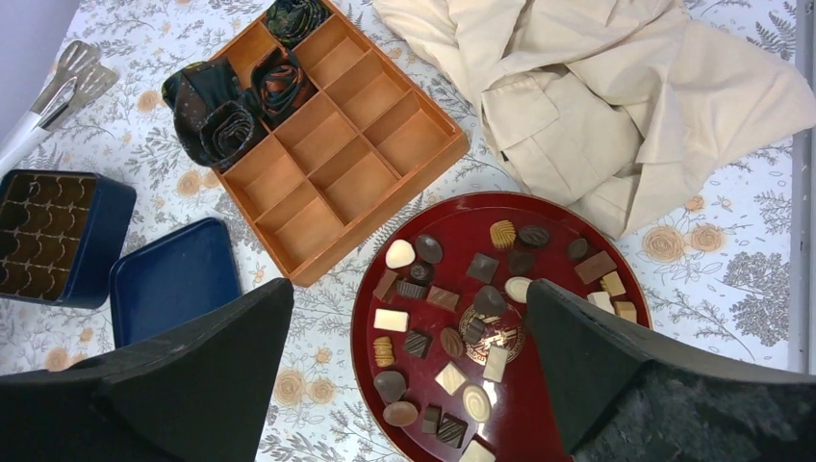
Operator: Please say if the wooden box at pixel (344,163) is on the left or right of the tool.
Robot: left
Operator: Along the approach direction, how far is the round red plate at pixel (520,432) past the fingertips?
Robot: 3.1cm
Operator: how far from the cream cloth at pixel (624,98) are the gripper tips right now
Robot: 38.7cm
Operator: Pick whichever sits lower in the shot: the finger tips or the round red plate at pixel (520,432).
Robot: the round red plate at pixel (520,432)
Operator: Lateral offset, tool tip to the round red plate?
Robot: right: 10.8cm
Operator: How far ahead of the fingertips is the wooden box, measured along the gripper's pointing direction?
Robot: 32.0cm
